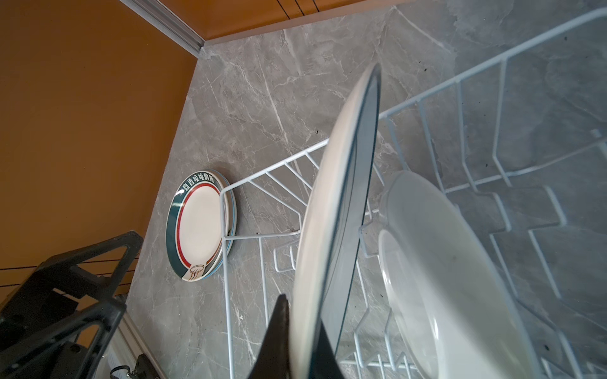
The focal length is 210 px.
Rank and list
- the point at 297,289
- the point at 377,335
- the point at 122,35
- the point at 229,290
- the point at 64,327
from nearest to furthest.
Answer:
1. the point at 297,289
2. the point at 64,327
3. the point at 377,335
4. the point at 229,290
5. the point at 122,35

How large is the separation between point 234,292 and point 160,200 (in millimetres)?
352

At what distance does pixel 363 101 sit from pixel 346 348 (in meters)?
0.292

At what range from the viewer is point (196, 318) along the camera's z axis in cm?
41.7

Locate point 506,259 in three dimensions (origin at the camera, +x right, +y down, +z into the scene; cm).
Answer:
(20.1, 6.8, 20.3)

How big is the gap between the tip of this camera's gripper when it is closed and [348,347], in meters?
0.229

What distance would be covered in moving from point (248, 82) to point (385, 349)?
484 mm

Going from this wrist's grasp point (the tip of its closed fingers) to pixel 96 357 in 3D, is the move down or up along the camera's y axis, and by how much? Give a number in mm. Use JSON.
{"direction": "down", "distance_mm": 57}

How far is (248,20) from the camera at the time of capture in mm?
498

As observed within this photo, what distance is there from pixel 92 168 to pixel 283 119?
0.497 m

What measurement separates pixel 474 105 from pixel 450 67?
55mm

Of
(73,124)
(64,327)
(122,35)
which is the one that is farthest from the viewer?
(122,35)

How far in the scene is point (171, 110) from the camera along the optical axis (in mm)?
631

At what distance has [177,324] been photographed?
446mm

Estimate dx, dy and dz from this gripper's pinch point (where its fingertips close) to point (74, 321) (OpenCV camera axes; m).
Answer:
(-0.136, 0.030, 0.037)

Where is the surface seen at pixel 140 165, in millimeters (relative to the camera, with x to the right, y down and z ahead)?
(-437, -49, 597)

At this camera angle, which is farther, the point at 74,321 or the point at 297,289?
the point at 74,321

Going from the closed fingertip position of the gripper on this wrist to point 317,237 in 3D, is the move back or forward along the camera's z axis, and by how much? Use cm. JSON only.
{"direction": "back", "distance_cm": 3.2}

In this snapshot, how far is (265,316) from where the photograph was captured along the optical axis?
33.4cm

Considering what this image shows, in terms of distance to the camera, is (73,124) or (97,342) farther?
(73,124)

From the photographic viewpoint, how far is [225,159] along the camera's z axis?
457 millimetres

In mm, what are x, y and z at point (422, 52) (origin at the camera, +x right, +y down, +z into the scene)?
(166, -161, 278)

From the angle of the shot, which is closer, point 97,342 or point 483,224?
point 97,342

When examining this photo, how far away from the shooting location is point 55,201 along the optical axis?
0.480 meters

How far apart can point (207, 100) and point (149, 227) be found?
35.4 centimetres

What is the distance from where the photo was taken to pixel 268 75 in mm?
429

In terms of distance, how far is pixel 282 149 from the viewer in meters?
0.376
